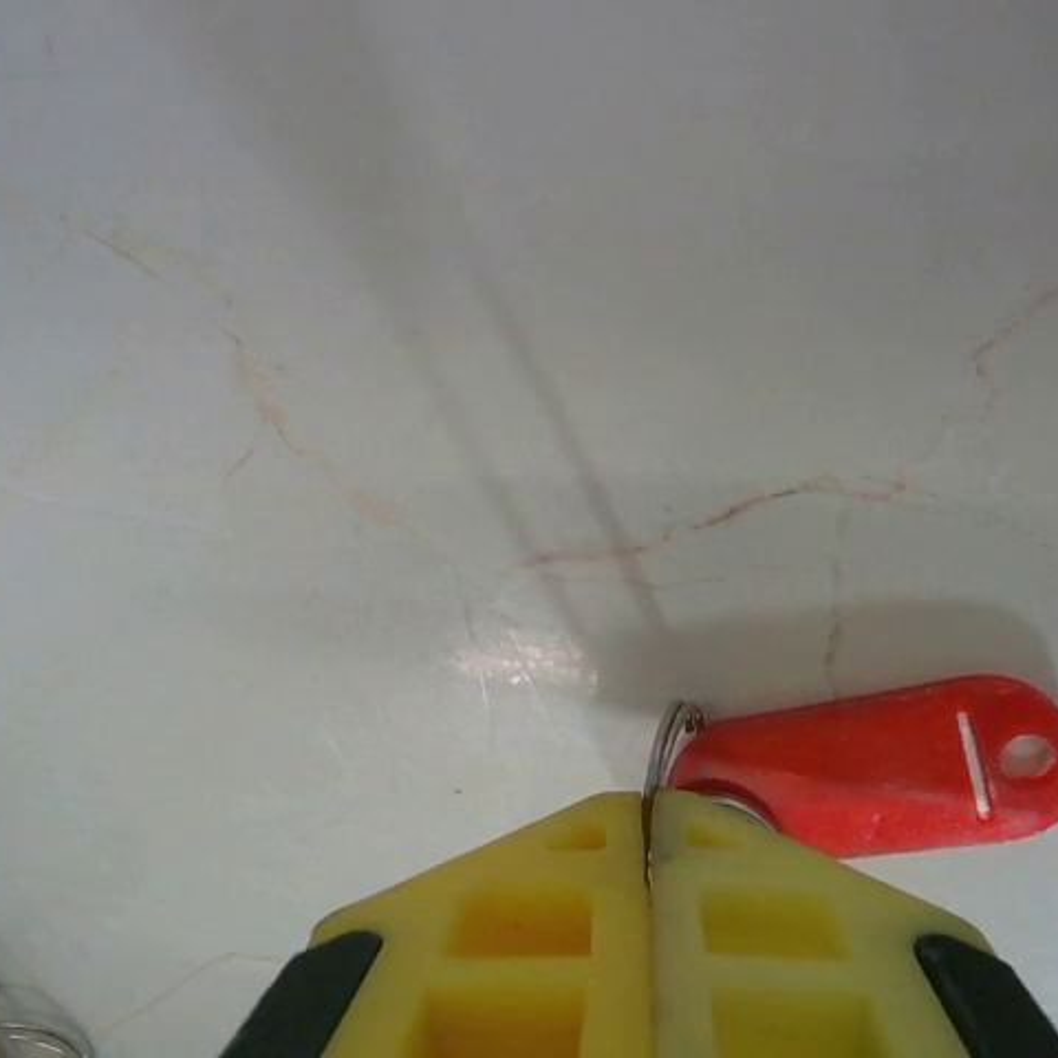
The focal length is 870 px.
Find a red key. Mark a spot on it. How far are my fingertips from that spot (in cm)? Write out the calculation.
Where the fingertips would meet: pixel (649, 838), depth ~ 9.4 cm
Red key: pixel (973, 759), depth ~ 9.9 cm
Forward = object depth - fingertip depth = 9.9 - 9.4 = 0.5 cm
Right of the fingertips ~ 3.7 cm
Down from the fingertips ~ -0.7 cm
Total distance = sqrt(forward**2 + right**2 + down**2) = sqrt(0.5**2 + 3.7**2 + (-0.7)**2) = 3.8 cm
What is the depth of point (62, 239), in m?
0.104
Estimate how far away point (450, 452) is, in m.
0.103
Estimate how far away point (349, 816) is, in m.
0.124
